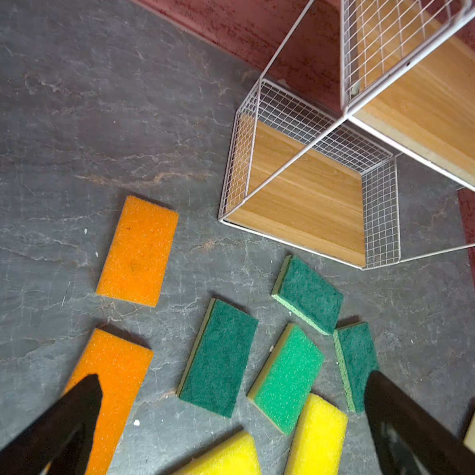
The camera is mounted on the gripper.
If I want to set a napkin beside the yellow sponge near (321, 428) on the side away from the green sponge near (213, 377), which side of the yellow sponge near (321, 428) is that in the image, right or left?
=> right
Which direction, right or left, in the camera's frame, would you tell someone to slide the yellow sponge near (321, 428) so it sits level with the gripper side to side?
=> left
From the camera's view, the green sponge near (213, 377) is on which side of the orange sponge near (141, 244): left or right?
=> right
Relative to the orange sponge near (141, 244), does the gripper go away from or toward it when sliding slightly right in the camera's view?
=> away from
